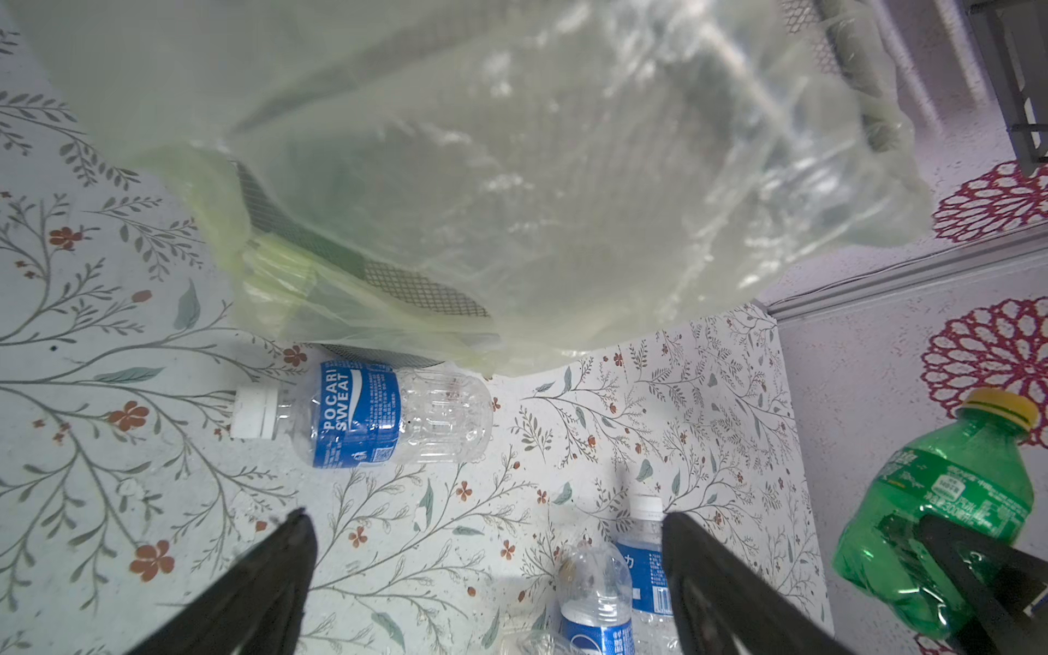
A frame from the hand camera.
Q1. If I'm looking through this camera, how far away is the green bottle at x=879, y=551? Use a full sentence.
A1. The green bottle at x=879, y=551 lies at roughly 24.7 centimeters from the camera.

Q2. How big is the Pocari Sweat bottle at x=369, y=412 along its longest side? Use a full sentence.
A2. Along its longest axis, the Pocari Sweat bottle at x=369, y=412 measures 19.2 centimeters.

